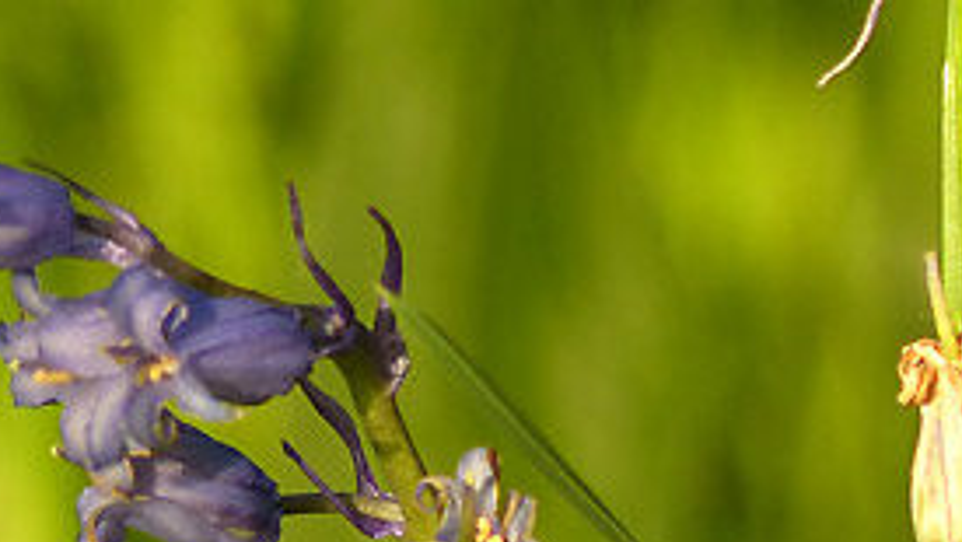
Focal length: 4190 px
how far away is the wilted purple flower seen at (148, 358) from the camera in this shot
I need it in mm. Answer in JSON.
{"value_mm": 238}
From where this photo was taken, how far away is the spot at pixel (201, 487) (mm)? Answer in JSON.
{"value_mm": 247}
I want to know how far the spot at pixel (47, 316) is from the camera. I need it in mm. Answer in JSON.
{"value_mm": 242}
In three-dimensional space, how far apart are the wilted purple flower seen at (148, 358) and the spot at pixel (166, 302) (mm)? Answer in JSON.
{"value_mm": 3}
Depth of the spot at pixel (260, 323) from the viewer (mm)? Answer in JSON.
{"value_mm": 238}
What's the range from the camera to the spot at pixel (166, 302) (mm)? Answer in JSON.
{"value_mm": 238}
